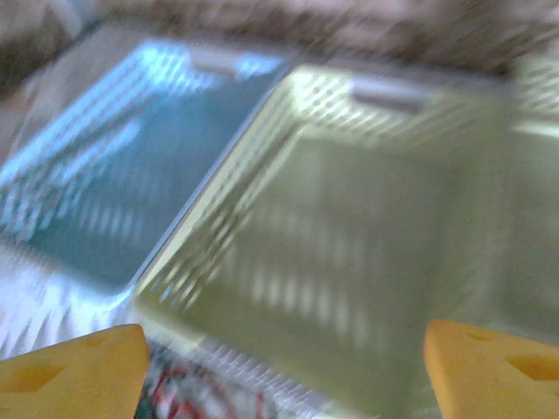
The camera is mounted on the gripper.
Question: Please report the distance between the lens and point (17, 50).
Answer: approximately 621 mm

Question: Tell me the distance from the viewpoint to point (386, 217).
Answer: approximately 337 mm

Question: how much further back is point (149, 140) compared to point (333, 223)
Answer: approximately 108 mm

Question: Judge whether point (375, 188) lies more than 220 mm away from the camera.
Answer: yes

